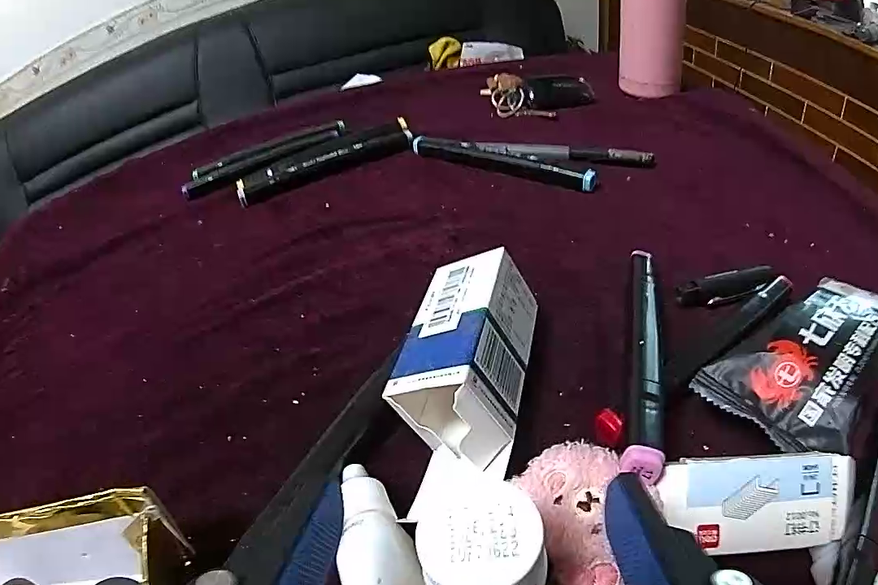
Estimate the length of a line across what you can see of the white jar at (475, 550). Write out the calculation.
Real size ≈ 2.8 cm
Edges: (417, 556), (544, 543)
Apparent size = √((544 - 417)² + (556 - 543)²) = 128 px
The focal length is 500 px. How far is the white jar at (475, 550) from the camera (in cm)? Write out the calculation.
Distance from the camera = focal length · real size / apparent size = 500 · 2.8 / 128 = 10.9 cm
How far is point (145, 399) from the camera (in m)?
0.215
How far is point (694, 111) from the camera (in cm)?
40.1
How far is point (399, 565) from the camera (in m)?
0.135
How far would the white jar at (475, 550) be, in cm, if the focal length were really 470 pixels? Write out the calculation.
Distance from the camera = focal length · real size / apparent size = 470 · 2.8 / 128 = 10.3 cm
